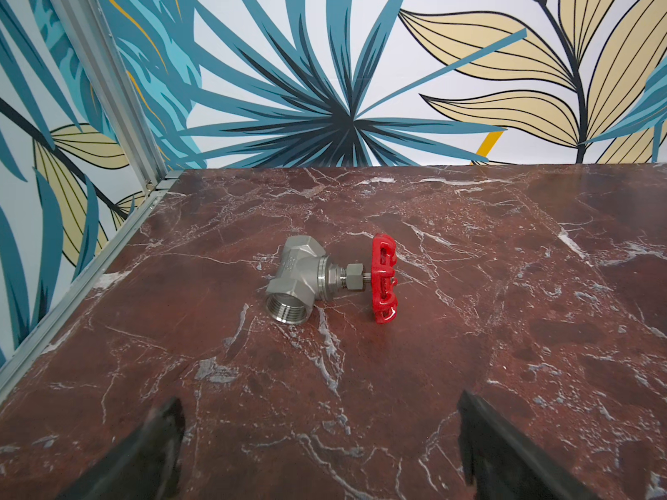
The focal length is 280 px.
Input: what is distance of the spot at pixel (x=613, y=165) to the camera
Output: 40.5 cm
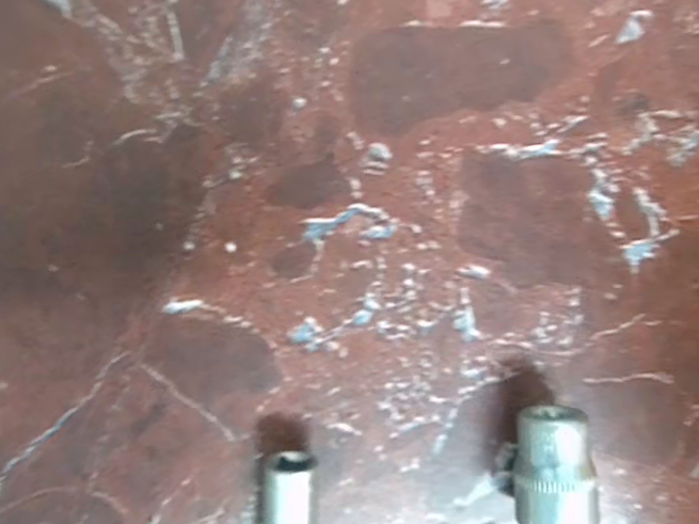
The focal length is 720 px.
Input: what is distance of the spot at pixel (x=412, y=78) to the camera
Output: 15.8 cm
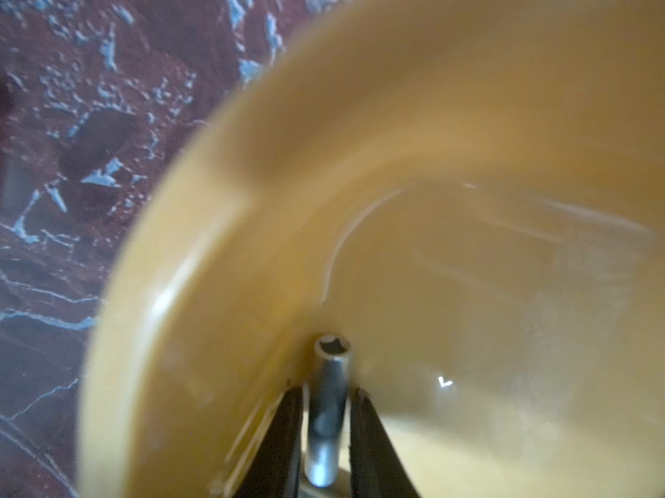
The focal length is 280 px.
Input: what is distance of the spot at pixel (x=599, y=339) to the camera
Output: 8.3 cm
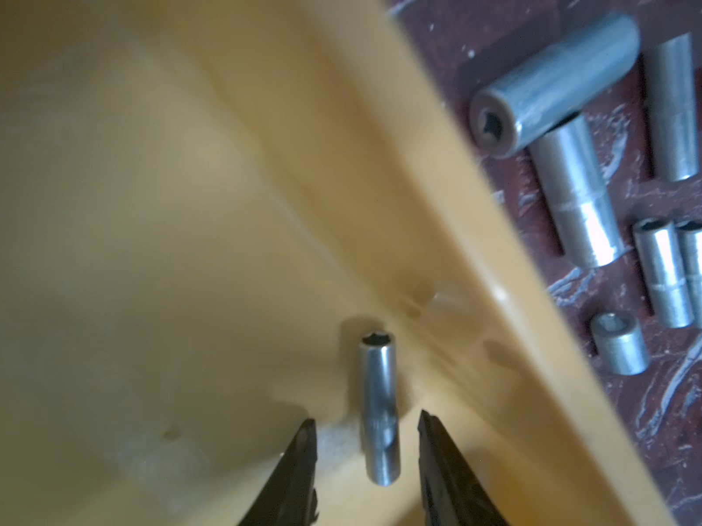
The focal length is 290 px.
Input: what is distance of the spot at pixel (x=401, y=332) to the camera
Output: 9.4 cm
